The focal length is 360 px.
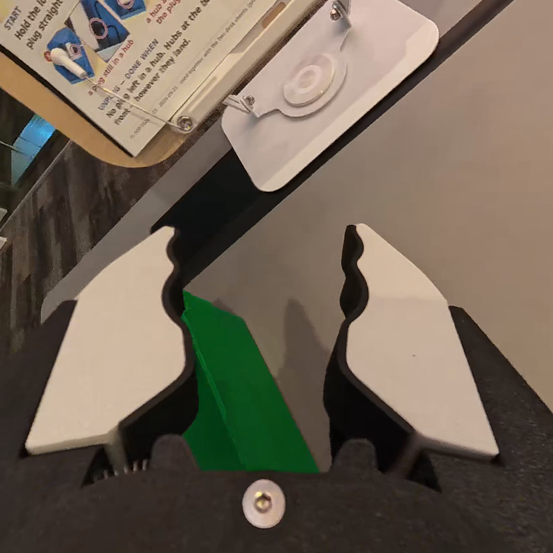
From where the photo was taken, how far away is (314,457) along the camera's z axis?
29.4 centimetres

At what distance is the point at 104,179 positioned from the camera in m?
2.121

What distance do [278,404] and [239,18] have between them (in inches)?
11.38

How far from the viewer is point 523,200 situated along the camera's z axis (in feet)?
0.829

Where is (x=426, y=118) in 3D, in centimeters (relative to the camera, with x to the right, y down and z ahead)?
(12.9, -13.8, 30.5)

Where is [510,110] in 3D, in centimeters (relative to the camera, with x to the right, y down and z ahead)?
(17.7, -12.8, 27.0)

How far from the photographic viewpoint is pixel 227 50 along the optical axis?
0.784 feet

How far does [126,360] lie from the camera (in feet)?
0.245

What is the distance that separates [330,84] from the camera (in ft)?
1.182

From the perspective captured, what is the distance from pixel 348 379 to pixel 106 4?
270 millimetres

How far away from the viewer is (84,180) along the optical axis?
7.441 feet

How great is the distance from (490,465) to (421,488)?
0.052 feet

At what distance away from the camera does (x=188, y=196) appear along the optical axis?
1.499 ft

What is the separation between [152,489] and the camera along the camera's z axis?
0.052 meters

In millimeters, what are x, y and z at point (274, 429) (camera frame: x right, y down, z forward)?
(-3, 109, 266)
